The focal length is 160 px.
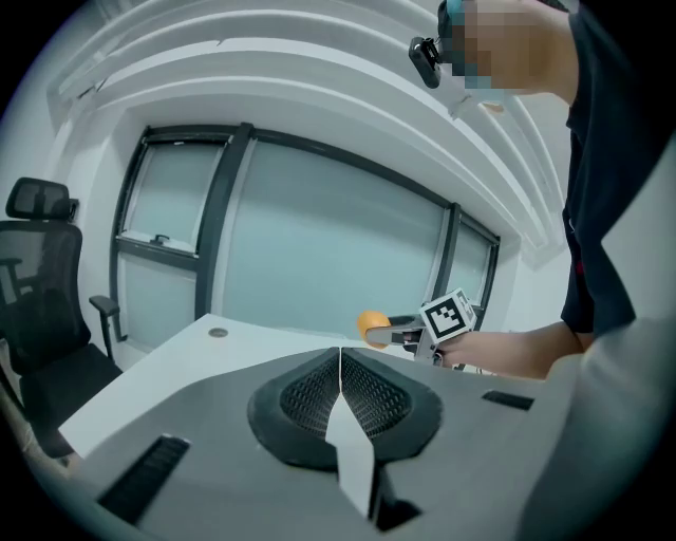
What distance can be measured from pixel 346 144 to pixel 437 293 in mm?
1322

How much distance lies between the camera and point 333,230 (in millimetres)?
1033

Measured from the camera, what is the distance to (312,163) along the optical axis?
3.095 feet

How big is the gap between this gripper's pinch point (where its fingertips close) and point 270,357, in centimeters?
44.8

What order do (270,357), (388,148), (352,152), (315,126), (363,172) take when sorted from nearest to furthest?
(270,357), (315,126), (388,148), (352,152), (363,172)

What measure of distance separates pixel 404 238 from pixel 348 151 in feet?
2.43

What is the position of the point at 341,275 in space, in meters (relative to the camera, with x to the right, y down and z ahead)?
(0.013, 0.041, 1.081)

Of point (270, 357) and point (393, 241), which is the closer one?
point (270, 357)

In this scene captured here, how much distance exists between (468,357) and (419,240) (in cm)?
114.1

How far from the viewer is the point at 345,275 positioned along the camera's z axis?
3.573ft

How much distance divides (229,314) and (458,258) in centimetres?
196.9

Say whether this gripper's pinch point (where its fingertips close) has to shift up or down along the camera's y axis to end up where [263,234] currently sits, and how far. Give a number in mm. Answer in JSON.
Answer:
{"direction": "up", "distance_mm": 275}

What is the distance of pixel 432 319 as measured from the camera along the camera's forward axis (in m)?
0.24

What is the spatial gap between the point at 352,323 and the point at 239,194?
3.856 ft

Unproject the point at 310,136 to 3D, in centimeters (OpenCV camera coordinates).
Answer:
(-18.9, -84.4, 83.4)

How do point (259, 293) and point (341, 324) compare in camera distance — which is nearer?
point (259, 293)

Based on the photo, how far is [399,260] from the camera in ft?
3.86

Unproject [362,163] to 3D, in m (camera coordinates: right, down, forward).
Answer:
(0.158, -0.727, 0.969)

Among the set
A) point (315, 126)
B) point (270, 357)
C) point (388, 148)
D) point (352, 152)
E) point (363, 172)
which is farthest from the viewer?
point (363, 172)

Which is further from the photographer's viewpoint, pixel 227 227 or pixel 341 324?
pixel 341 324

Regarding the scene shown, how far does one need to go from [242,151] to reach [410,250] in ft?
4.51

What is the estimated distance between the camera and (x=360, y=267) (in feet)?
3.63

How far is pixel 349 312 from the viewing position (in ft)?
3.71

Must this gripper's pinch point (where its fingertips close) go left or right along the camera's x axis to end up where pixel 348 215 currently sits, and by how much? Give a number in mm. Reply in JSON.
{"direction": "right", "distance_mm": 48}

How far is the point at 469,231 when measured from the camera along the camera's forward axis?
4.342ft

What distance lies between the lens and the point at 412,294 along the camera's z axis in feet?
4.09

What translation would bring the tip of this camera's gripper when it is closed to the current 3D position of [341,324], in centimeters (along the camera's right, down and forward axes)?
(0.6, 35.5, 101.7)
